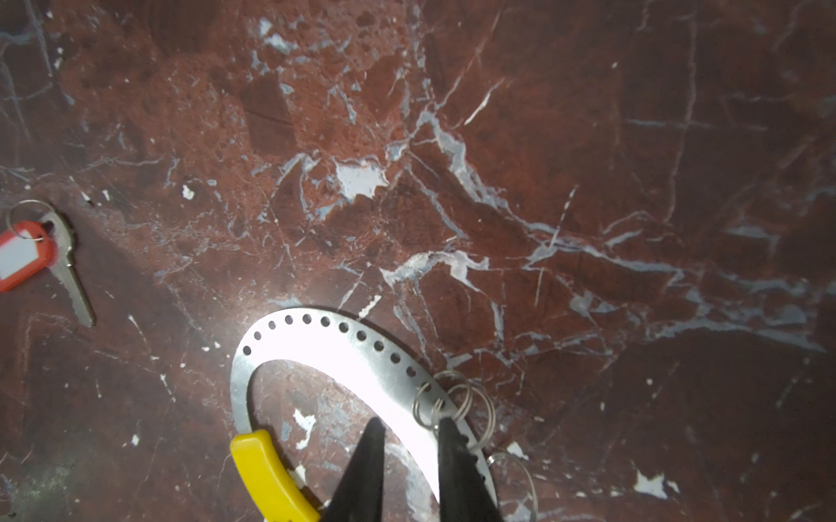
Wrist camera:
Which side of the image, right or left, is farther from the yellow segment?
right
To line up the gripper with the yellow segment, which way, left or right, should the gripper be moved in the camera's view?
left
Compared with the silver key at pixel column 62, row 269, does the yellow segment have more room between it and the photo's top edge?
yes
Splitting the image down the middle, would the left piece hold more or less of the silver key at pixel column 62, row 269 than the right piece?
more
